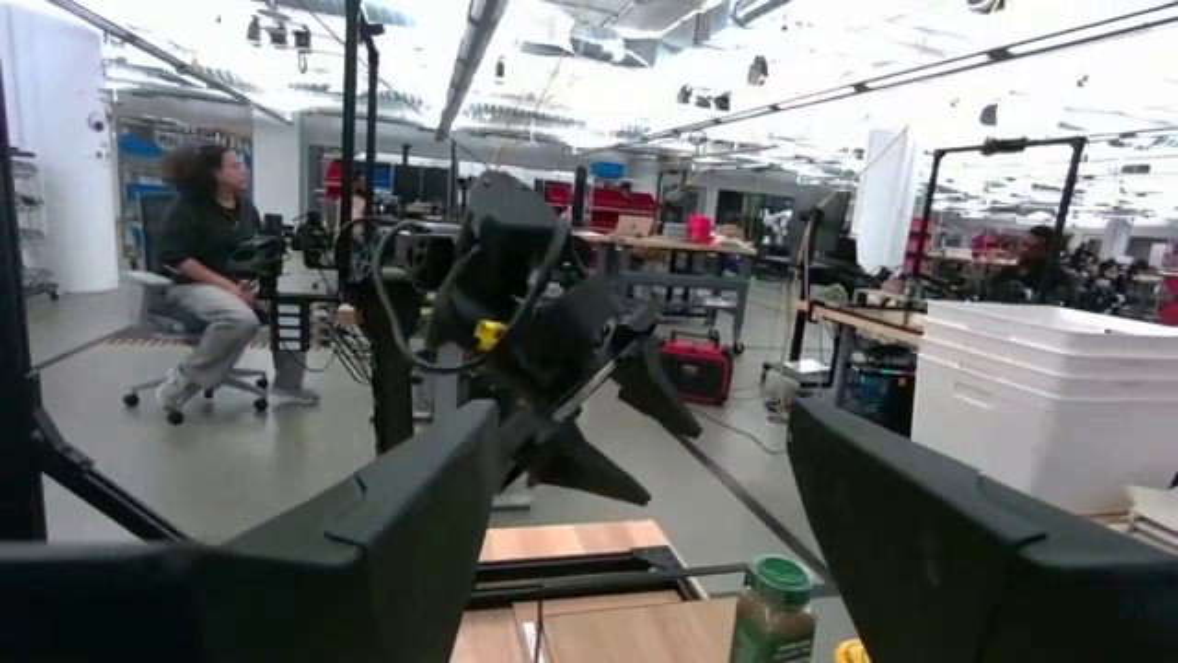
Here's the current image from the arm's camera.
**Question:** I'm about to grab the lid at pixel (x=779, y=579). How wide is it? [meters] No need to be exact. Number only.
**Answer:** 0.04

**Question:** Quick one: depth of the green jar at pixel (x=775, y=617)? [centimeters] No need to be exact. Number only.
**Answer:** 41

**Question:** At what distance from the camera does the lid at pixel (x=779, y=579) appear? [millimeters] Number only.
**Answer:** 424

